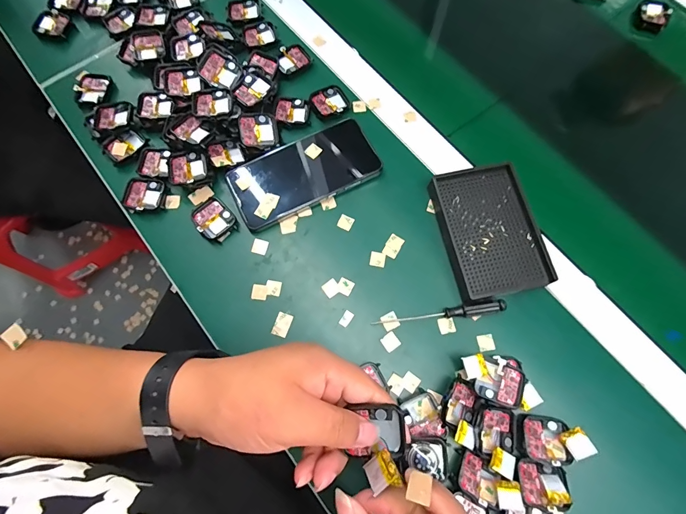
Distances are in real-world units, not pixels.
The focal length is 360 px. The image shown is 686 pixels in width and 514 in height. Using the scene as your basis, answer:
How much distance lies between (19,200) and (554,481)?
93.4 centimetres

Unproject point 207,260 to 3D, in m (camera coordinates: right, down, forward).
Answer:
(-0.144, 0.003, 0.382)

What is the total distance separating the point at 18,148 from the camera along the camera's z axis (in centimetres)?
61.0

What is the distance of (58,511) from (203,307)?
201mm

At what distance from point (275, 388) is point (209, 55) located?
1.221 feet

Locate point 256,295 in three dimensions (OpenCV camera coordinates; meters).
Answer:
(-0.089, 0.039, 0.368)

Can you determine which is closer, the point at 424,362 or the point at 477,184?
the point at 424,362

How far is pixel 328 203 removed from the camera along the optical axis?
1.301 feet

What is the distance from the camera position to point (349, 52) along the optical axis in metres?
0.46

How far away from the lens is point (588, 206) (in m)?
0.41

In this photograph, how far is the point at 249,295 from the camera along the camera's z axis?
1.216ft

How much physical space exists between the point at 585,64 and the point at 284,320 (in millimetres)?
1057

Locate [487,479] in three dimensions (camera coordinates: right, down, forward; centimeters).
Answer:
(12.8, 19.6, 31.7)

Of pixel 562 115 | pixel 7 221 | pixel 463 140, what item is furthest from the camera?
pixel 562 115

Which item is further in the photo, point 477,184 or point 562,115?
point 562,115

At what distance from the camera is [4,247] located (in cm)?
83.6

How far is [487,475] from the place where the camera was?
31.9 cm

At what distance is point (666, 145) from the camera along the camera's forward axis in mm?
648

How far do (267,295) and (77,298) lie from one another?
100.7cm

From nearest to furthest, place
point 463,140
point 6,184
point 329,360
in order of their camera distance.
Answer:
point 329,360, point 463,140, point 6,184

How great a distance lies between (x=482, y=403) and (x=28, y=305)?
4.232 ft

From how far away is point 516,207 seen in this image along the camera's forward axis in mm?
382

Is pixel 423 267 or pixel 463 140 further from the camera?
pixel 463 140
